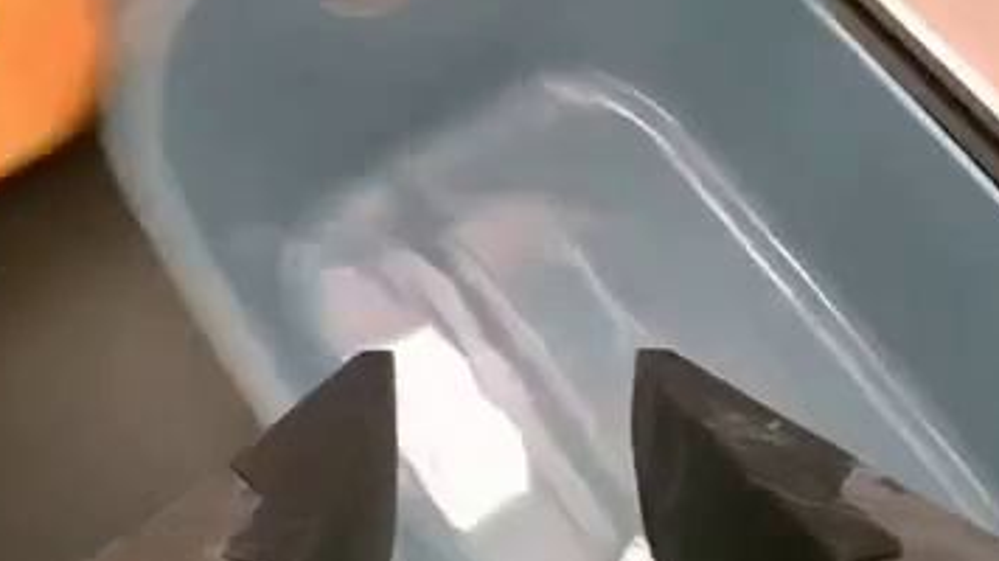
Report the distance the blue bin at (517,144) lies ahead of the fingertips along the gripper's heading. About 0.211 m
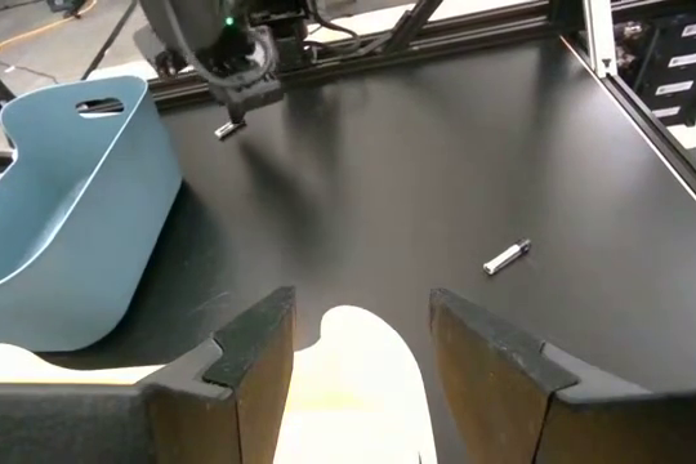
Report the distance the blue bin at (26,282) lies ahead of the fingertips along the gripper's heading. About 0.162 m
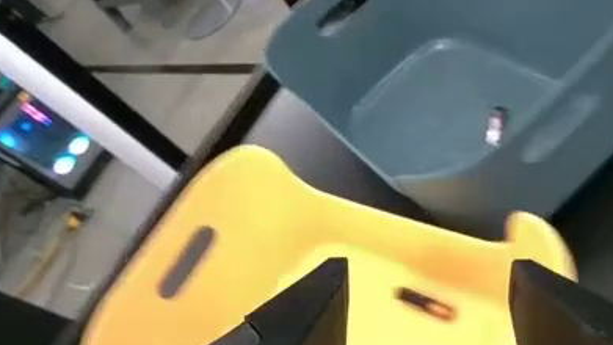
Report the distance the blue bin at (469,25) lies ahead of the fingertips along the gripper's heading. About 0.413 m
